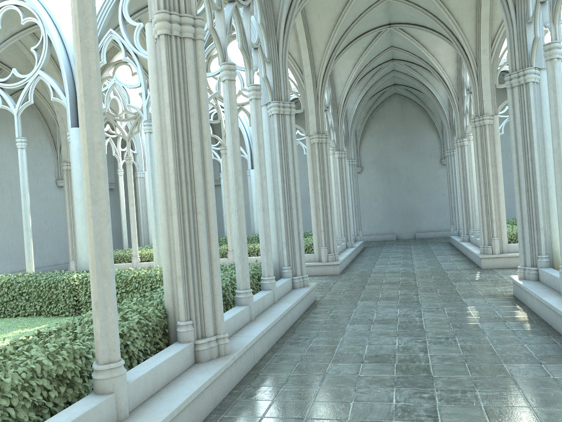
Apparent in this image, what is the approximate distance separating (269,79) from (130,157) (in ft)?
25.7

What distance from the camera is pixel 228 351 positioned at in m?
5.32

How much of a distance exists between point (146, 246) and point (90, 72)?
16102 mm

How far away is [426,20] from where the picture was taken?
14.3 metres

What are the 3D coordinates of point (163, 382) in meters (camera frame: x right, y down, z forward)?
(-1.07, 1.57, 4.45)

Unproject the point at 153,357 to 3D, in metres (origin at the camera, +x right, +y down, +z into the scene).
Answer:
(-1.21, 1.39, 4.62)

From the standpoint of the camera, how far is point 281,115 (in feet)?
31.7

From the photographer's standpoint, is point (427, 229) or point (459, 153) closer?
point (459, 153)

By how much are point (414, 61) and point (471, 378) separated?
53.0 ft

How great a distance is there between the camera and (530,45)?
333 inches

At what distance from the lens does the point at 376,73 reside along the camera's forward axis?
67.3 ft

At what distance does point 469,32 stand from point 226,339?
11157mm

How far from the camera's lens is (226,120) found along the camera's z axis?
23.1 feet

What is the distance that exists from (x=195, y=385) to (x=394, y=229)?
22820 mm

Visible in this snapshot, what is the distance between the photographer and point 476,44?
12.9 m

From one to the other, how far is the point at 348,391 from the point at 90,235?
297cm

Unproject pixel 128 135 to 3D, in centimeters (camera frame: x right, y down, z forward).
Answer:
(-498, -247, 1590)

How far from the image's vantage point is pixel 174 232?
16.7ft

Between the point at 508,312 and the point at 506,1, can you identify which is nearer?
the point at 508,312

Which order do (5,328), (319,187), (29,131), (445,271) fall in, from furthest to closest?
(29,131), (319,187), (445,271), (5,328)

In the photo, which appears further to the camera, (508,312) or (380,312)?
(380,312)

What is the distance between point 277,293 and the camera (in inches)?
334

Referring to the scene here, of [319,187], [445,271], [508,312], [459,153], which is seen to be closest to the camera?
[508,312]
